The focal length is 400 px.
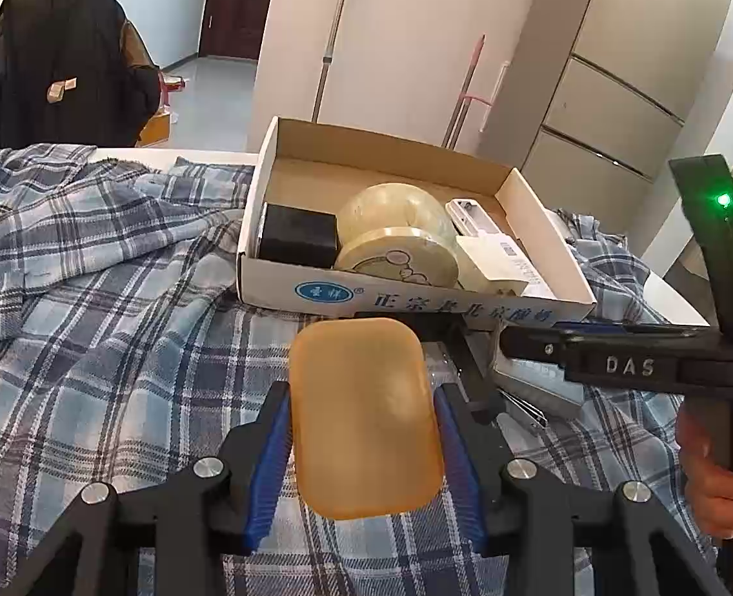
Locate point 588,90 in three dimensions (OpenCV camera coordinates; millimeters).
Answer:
(660, -611, 925)

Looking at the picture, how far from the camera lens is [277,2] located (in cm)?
113.7

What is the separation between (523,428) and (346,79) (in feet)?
4.849

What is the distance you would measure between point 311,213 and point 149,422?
0.446 feet

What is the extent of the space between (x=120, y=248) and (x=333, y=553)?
215 millimetres

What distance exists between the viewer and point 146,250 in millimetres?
228

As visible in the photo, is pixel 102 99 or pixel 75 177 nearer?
pixel 75 177

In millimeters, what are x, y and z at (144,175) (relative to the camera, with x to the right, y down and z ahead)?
(-180, -98, 274)

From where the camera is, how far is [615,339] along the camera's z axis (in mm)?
140

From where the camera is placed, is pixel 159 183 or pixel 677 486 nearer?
pixel 677 486

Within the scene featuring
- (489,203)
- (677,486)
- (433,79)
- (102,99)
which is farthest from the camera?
(433,79)

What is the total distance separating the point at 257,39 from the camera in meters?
3.284

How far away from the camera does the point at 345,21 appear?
3.956ft

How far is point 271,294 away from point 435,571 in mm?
163

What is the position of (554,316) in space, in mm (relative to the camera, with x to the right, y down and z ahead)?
(130, 13, 253)

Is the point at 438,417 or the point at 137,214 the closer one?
the point at 438,417

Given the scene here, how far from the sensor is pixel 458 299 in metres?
0.229

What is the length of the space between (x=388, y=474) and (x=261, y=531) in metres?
0.044

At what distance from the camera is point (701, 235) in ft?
0.393

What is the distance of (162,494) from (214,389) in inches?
4.72

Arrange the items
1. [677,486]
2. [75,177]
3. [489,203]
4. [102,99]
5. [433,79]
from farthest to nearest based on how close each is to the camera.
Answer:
[433,79] > [102,99] > [489,203] > [75,177] > [677,486]

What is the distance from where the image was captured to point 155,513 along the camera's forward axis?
64 mm

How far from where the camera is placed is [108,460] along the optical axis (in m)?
0.134
